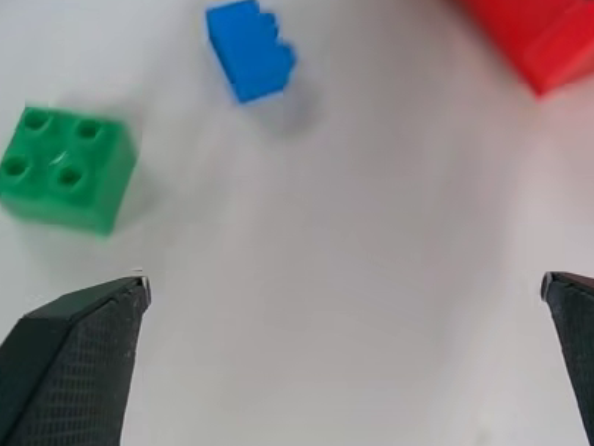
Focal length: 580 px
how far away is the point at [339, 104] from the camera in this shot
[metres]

0.216 meters

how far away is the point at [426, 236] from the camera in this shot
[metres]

0.192 meters

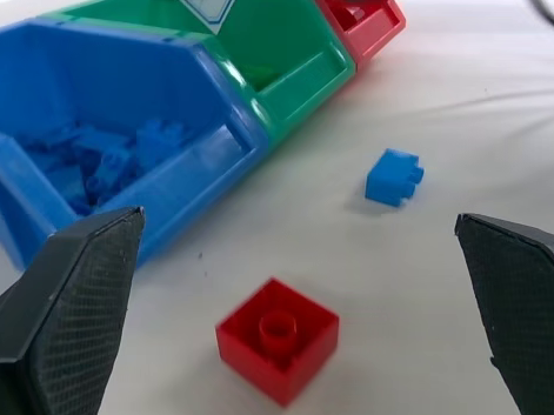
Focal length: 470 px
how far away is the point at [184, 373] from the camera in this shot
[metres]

0.172 meters

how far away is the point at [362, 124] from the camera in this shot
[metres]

0.321 meters

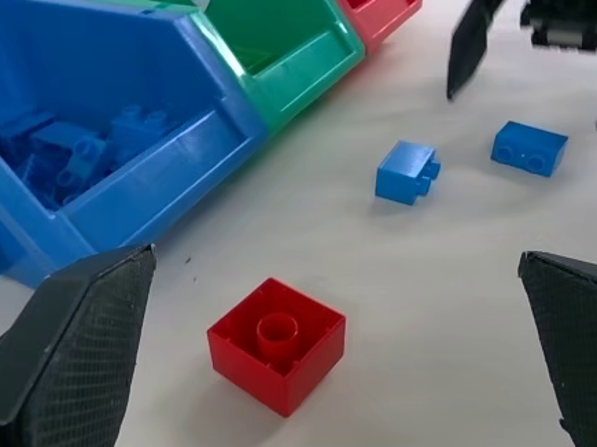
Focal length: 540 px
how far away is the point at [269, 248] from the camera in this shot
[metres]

0.235 meters

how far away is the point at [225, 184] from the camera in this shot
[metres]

0.276 meters

